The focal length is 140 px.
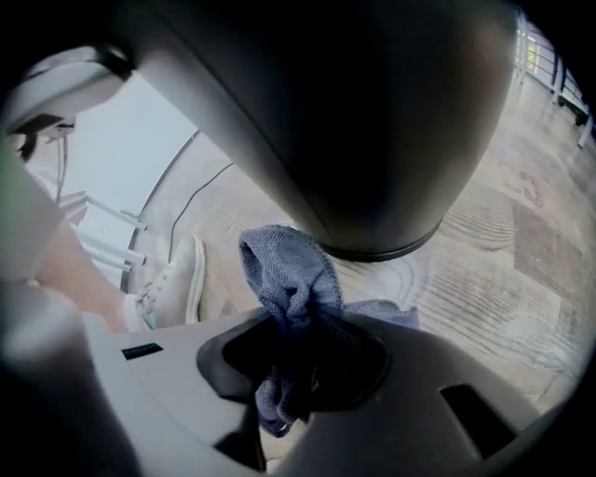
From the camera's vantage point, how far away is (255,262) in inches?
3.90

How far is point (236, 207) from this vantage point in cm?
29.3

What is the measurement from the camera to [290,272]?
0.09m

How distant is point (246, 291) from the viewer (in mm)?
200

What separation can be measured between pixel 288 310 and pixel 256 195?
0.805 feet

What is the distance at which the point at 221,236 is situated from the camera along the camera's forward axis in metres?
0.28

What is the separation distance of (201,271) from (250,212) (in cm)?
16.0

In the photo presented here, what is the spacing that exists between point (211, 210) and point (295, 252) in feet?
1.15

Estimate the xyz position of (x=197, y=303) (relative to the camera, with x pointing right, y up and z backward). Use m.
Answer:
(-0.194, -0.133, -0.230)

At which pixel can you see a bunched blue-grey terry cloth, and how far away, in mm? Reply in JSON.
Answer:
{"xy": [288, 266], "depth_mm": 86}

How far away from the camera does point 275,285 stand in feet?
0.29

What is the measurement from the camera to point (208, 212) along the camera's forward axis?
35.1 cm

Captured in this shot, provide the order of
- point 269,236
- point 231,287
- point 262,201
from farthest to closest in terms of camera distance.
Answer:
point 262,201, point 231,287, point 269,236

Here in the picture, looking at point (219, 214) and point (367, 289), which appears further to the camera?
point (219, 214)

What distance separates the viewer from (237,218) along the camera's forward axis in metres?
0.28

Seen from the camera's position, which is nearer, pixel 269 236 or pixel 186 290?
pixel 269 236

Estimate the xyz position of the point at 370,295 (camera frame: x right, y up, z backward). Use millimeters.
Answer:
(77, -62, -130)

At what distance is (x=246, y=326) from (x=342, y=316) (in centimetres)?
5.5
